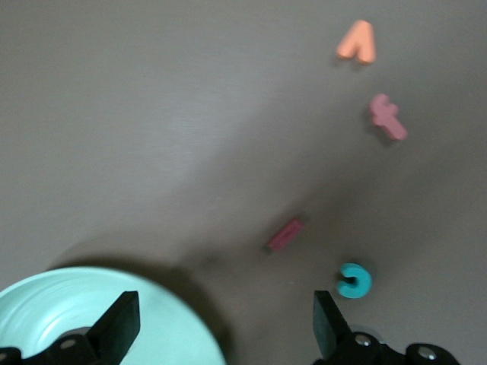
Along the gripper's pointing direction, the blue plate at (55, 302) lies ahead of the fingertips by 0.05 m.
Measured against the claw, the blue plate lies left.
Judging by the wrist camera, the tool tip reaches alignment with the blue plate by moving down.
